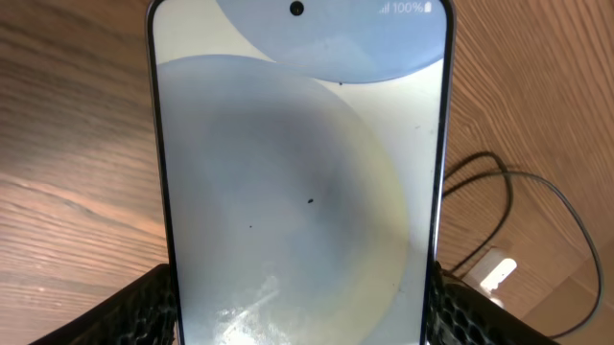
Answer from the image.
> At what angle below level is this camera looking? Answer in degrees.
51
